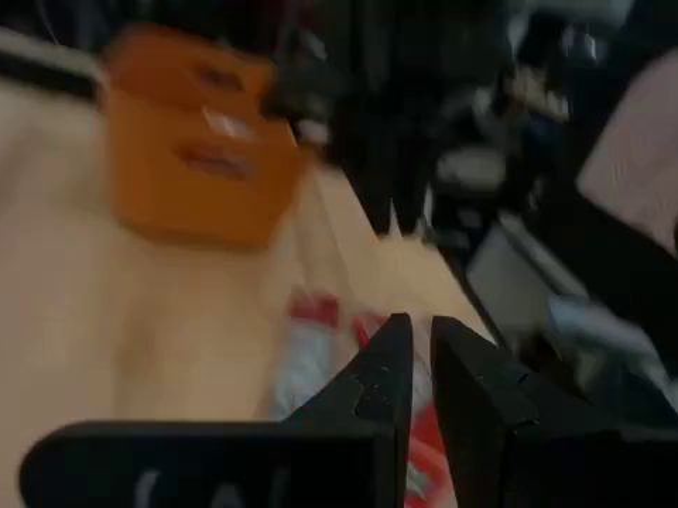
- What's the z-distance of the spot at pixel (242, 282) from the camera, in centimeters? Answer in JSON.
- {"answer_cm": 40.9}
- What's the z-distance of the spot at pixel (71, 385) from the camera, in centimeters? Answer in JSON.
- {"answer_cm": 27.1}
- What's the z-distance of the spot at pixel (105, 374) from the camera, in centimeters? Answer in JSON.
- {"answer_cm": 28.4}
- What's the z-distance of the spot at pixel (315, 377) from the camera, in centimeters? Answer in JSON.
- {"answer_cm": 31.9}
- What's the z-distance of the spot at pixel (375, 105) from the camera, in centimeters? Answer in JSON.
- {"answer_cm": 29.4}
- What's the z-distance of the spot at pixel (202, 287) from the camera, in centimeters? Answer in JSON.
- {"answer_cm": 38.7}
